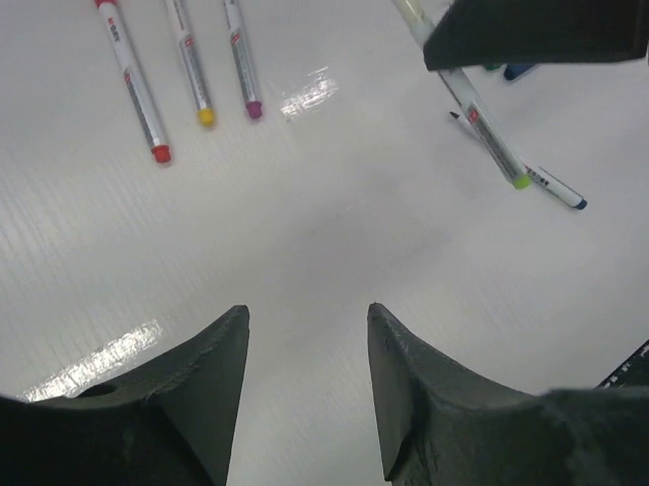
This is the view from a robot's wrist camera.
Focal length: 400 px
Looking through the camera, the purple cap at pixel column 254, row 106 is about 25.1 cm away.
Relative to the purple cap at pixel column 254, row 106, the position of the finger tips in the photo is lower.
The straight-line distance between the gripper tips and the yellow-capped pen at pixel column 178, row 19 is 21.0 cm.
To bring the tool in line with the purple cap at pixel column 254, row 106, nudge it left.
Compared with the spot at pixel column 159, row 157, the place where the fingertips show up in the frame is lower.
